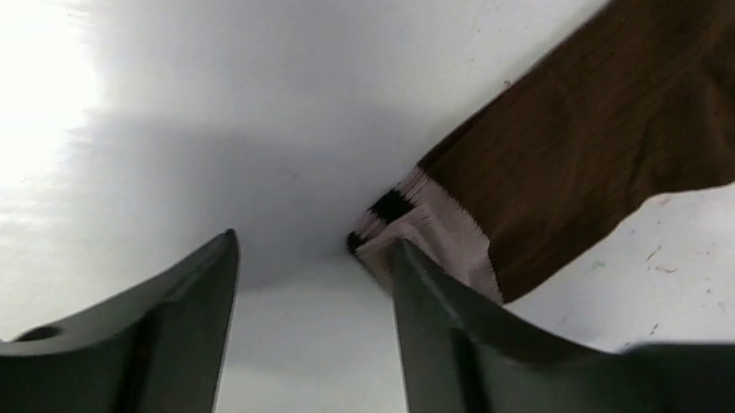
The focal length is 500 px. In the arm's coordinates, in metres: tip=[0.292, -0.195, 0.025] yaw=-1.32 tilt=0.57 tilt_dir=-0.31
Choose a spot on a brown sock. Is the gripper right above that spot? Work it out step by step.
Brown sock: pixel (622, 118)
Going straight down, the gripper lands at: (299, 222)
Error right in the image ≈ 0.118 m
Error up in the image ≈ 0.029 m
Image right, in the arm's axes = (cos(yaw), sin(yaw)) = (cos(-1.32), sin(-1.32)) = (0.248, -0.969)
Image up, in the arm's axes = (-sin(yaw), cos(yaw)) = (0.969, 0.248)
Move = error right × image right + error up × image up = 0.118 × (0.248, -0.969) + 0.029 × (0.969, 0.248) = (0.057, -0.107) m
New position = tip + move = (0.292, -0.195) + (0.057, -0.107) = (0.349, -0.302) m
Length of the move = √(0.057² + (-0.107)²) = 0.121 m
Lined up (within 0.02 m)? 0.121 ≥ 0.02, so no
